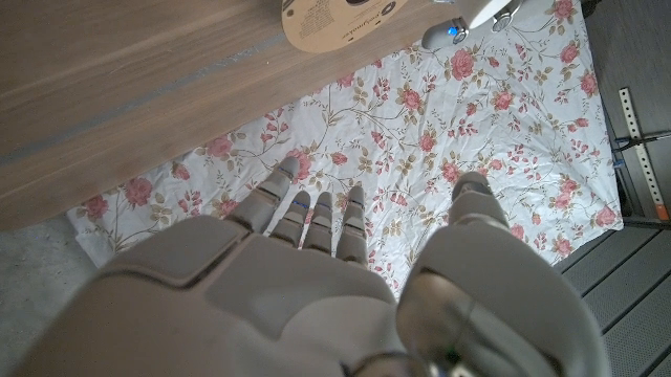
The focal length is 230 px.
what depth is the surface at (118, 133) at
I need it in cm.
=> 36.2
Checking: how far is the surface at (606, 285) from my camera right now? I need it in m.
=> 1.518
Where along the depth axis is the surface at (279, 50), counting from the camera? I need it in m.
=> 0.382
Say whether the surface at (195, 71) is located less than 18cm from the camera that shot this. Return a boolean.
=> false
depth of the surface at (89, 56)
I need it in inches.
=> 9.1
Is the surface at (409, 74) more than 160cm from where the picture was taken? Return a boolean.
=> false
